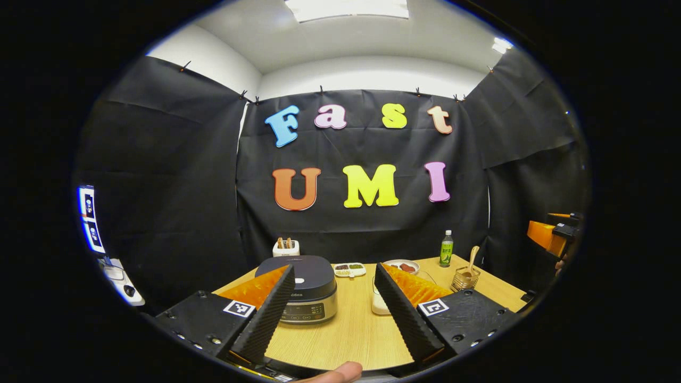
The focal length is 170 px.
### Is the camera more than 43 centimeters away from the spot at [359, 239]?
yes

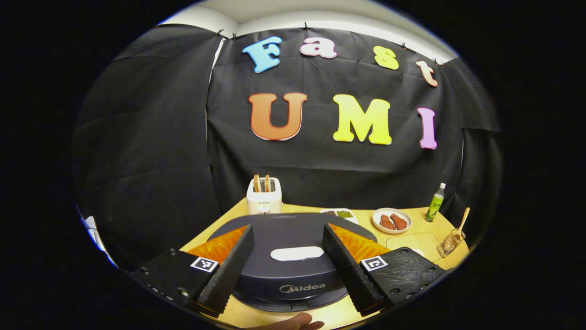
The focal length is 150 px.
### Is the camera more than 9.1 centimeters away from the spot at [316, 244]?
yes

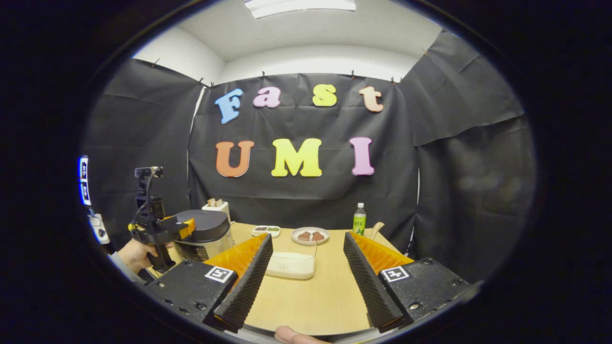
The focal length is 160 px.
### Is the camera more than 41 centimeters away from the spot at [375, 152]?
yes

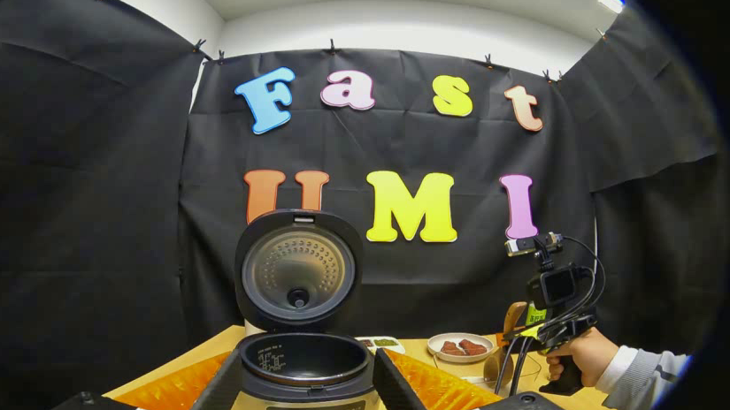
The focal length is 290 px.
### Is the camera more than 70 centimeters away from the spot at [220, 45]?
yes

